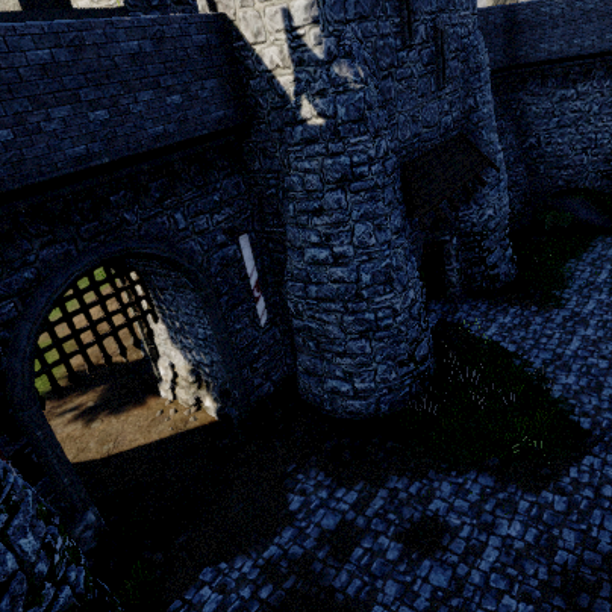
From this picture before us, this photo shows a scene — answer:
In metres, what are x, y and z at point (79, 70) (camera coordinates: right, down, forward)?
(-4.29, -4.55, 9.59)

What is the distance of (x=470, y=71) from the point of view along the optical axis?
16.7m

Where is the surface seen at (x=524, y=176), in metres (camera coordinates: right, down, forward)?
(11.39, -6.73, 23.83)

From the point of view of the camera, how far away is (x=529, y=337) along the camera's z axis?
53.1 feet

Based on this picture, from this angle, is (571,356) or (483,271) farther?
(483,271)

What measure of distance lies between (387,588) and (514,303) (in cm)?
1194

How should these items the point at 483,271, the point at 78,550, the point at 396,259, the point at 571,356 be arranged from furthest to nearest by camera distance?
the point at 483,271
the point at 571,356
the point at 396,259
the point at 78,550

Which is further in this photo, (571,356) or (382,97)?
(571,356)

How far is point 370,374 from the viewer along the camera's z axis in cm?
1391

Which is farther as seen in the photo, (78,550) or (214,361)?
(214,361)

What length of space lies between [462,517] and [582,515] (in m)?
2.57

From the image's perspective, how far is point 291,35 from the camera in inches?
434

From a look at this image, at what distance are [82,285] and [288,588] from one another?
2487 centimetres

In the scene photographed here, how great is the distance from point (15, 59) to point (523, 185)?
2225 centimetres

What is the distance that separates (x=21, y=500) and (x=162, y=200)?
7045 mm

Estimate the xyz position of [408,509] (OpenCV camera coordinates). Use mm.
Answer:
(2459, 4753, 11390)

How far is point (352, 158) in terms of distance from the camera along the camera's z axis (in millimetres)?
11703

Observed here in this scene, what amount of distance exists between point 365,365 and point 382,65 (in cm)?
823

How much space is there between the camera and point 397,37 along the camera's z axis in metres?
12.9

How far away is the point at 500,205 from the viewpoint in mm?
18908

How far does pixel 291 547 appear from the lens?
443 inches

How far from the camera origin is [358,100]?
443 inches

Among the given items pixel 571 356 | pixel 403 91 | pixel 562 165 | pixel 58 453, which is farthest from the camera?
pixel 562 165
